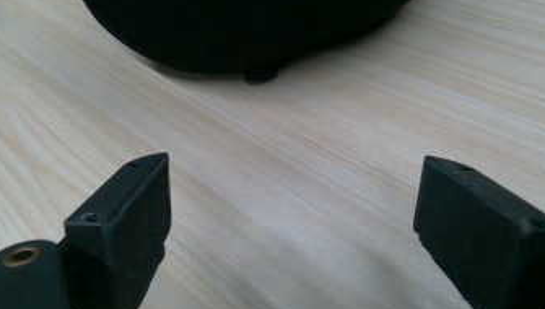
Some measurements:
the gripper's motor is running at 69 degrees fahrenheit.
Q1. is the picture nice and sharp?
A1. not really, it's a bit soft and grainy, and the dark parts show little detail.

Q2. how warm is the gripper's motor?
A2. it's at 69 degrees fahrenheit.

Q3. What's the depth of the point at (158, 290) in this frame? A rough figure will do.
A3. 12 centimeters

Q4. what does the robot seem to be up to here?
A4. its jaws are open and empty near a dark rounded object, so it may be about to pick it up, but the photo alone doesn't make that certain.

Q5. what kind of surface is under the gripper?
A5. it's a pale surface with a wood grain look.

